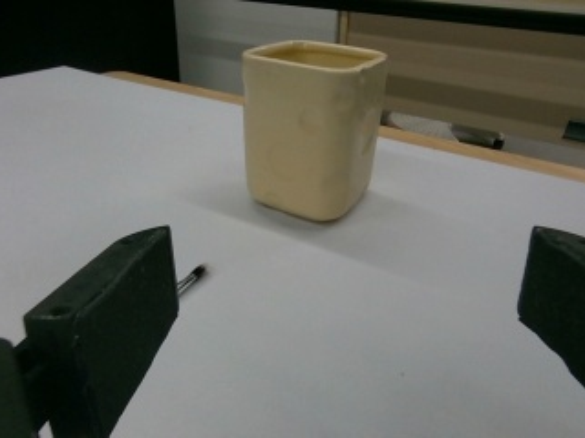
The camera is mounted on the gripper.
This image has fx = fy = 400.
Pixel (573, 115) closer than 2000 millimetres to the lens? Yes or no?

yes

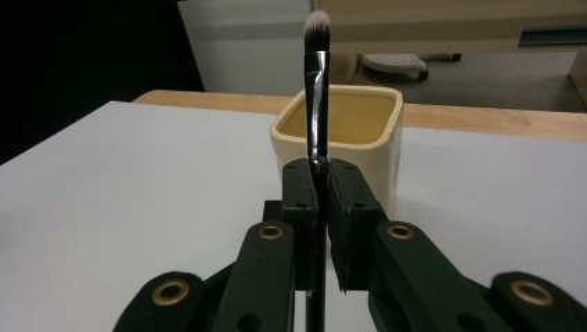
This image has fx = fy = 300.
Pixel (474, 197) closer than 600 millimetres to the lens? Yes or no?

yes

